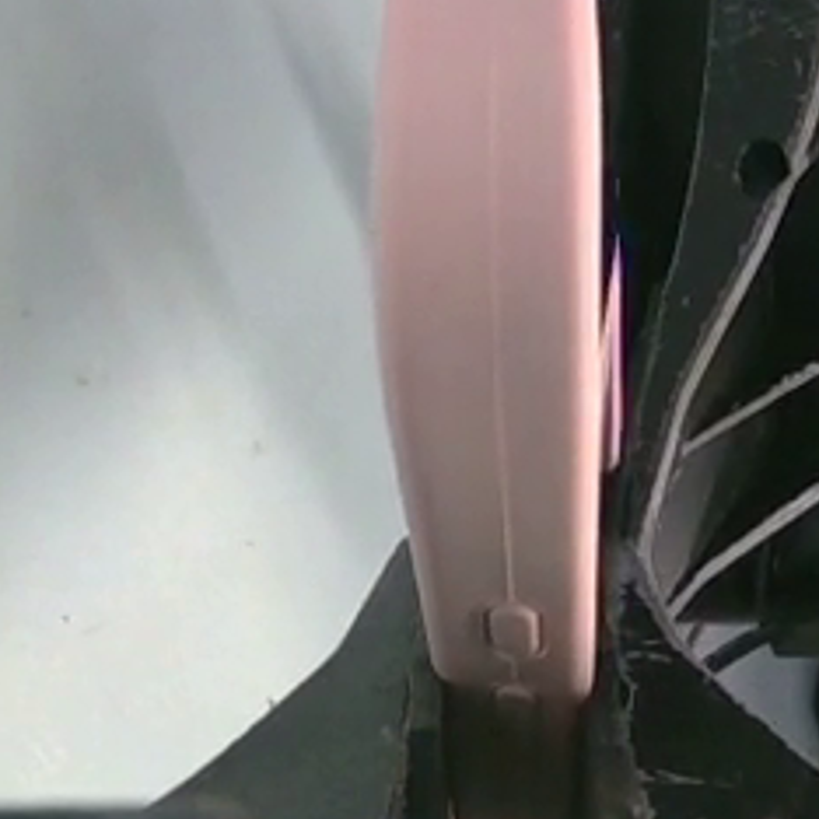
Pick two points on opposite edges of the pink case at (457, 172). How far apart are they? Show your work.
Physical size ≈ 1.2 cm
Edge pixels: (377, 176), (601, 165)
Size in the image = √((601 - 377)² + (176 - 165)²) = 224 px
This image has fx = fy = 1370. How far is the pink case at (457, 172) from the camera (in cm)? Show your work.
Depth = focal length × physical size / size in the image = 1370 × 1.2 / 224 = 7.3 cm
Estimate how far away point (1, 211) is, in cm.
27.4
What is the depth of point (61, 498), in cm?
28.4
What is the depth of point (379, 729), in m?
0.09
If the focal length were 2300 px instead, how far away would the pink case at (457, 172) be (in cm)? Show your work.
Depth = focal length × physical size / size in the image = 2300 × 1.2 / 224 = 12.3 cm
